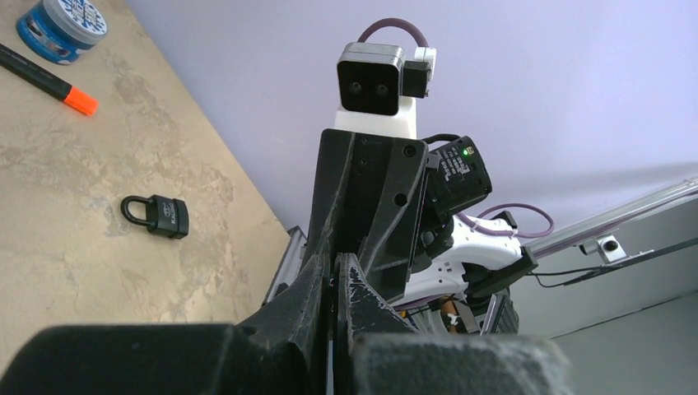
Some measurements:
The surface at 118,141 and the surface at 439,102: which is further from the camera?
I'd go with the surface at 439,102.
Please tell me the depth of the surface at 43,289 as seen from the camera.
I'd estimate 33.1 centimetres.
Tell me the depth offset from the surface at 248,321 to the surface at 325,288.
2.7 centimetres farther.
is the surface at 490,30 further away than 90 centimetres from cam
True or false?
False
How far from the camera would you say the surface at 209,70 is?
72.0 centimetres.
